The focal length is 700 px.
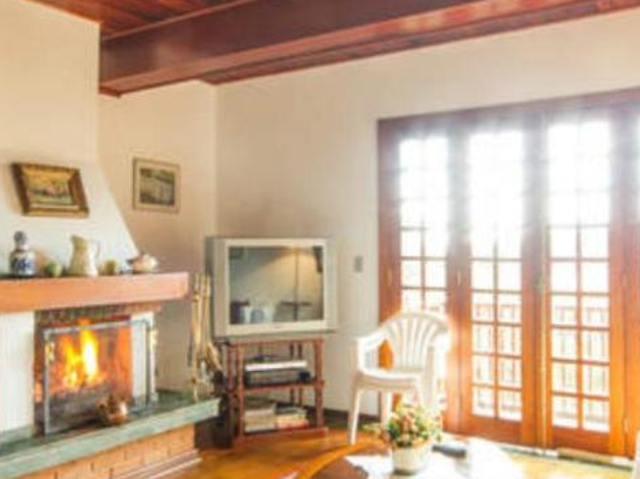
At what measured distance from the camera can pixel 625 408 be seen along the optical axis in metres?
4.21

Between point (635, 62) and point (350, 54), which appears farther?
point (350, 54)

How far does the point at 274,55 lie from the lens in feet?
12.7

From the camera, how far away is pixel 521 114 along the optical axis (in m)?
4.52

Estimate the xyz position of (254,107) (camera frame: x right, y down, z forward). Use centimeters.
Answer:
(-54, -107, 556)

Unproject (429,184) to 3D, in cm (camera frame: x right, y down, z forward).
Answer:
(75, -39, 484)

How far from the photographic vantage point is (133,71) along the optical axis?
4254 mm

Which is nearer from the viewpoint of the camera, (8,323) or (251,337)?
(8,323)

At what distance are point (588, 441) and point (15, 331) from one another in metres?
3.36

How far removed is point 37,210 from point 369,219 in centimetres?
231

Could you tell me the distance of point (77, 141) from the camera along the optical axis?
13.4ft

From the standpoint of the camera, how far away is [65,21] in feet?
13.0

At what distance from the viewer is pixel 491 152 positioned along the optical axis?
4.63 metres

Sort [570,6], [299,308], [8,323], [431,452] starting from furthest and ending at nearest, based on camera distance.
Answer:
1. [299,308]
2. [570,6]
3. [8,323]
4. [431,452]

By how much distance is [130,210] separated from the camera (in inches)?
198

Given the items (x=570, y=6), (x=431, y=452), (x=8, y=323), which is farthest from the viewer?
(x=570, y=6)

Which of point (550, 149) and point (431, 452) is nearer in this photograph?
point (431, 452)

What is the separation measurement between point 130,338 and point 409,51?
2.70 meters

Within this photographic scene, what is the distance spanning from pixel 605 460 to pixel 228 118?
3679mm

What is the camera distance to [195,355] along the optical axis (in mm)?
4526

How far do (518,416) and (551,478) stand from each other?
635 millimetres

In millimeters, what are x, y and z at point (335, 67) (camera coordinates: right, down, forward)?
(104, -1291, 5194)

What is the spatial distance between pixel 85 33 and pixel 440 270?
2750 millimetres
